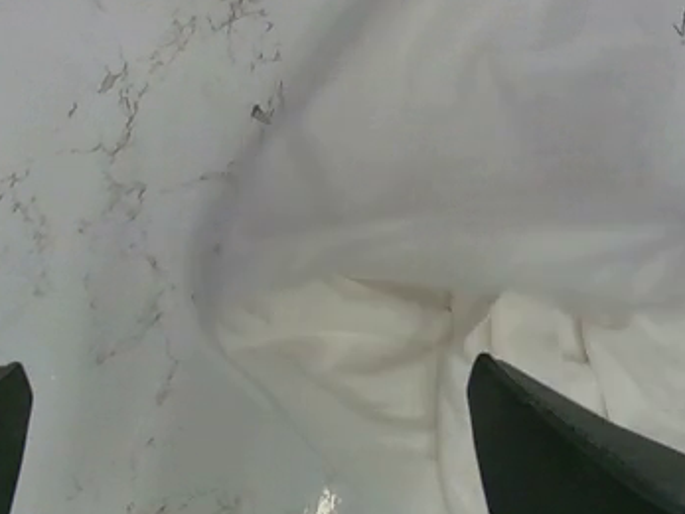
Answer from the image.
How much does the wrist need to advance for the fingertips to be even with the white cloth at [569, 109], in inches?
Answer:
About 10 inches.
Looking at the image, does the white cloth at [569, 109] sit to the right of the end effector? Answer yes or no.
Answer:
yes
